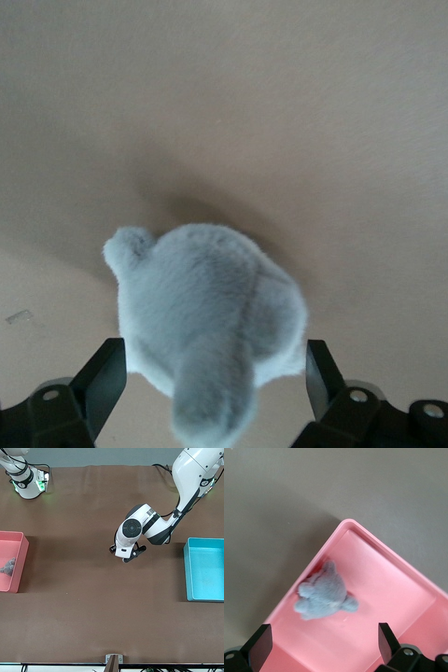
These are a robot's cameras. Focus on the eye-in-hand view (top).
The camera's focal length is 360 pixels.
In the plane at right angles to the fingers, the tool must move to align with the grey plush toy at (209,319) by 0.001 m to the left and 0.031 m up.
